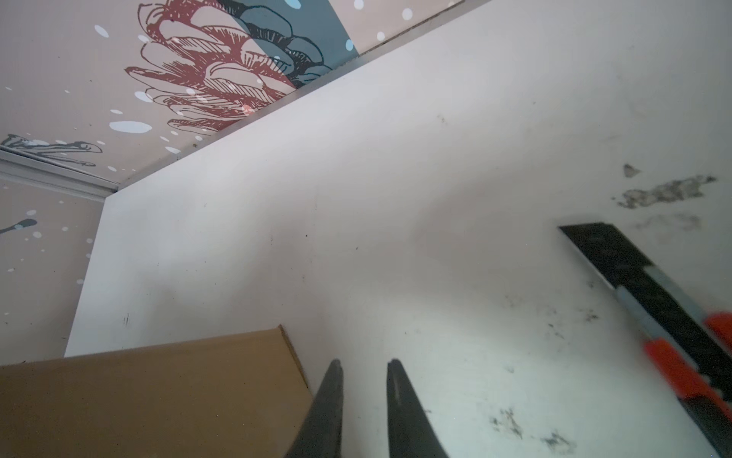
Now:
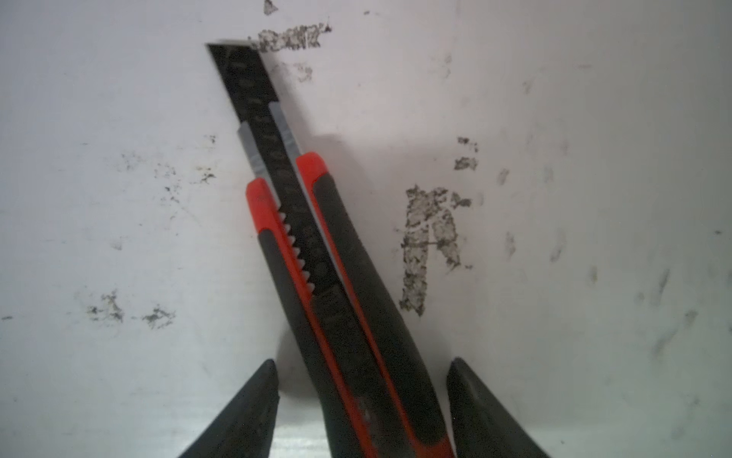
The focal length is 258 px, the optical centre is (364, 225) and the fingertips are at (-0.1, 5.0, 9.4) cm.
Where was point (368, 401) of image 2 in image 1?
out of view
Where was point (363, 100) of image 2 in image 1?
out of view
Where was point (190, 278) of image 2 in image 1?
[587, 412]
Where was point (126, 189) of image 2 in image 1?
[512, 323]
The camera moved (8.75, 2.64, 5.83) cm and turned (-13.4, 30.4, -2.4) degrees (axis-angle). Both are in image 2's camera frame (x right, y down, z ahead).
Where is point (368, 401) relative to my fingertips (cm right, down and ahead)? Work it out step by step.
Same point in image 1: out of view, so can't triangulate
Depth ≈ 8.0 cm
Right of the camera ≈ 0.1 cm
Down from the camera ≈ 5.1 cm
From the fingertips = (right, down, depth) - fingertips = (0.1, 5.1, 8.0) - (-0.1, 5.0, 9.4) = (0.2, 0.1, -1.4) cm
Between the fingers? yes
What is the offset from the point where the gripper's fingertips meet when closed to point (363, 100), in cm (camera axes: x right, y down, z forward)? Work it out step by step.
Same point in image 1: out of view, so can't triangulate
Depth ≈ 10.0 cm
Right of the camera ≈ 0.0 cm
Down from the camera ≈ -4.5 cm
From the fingertips = (right, down, depth) - fingertips = (0.0, -4.5, 10.0) - (-0.1, 5.0, 9.4) = (0.1, -9.5, 0.6) cm
Between the fingers? no
